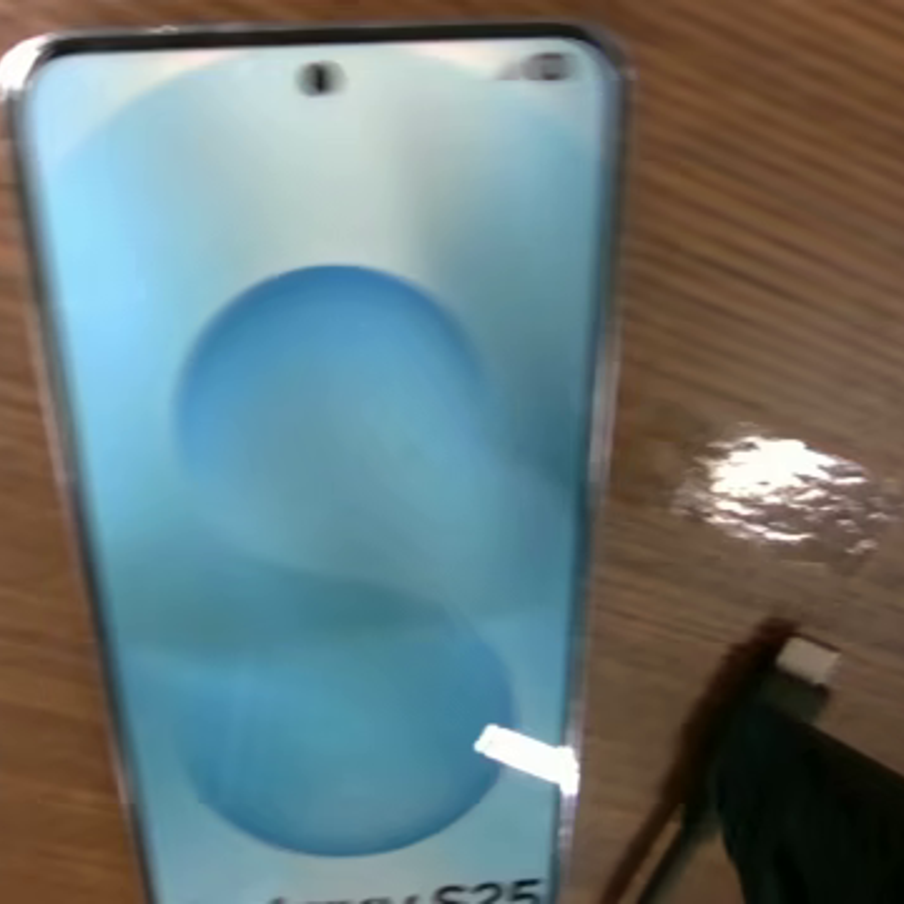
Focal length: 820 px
how much to nudge the hand left or right for the phone at (317,197)
Give it in centimeters.
left by 0.4 cm
How far is it, along the gripper's heading, from the fingertips to the phone at (317,197) in centimeters?
3.5 cm
Work out whether, in its camera frame, the gripper shifts up or down to point straight at the phone at (317,197).
up
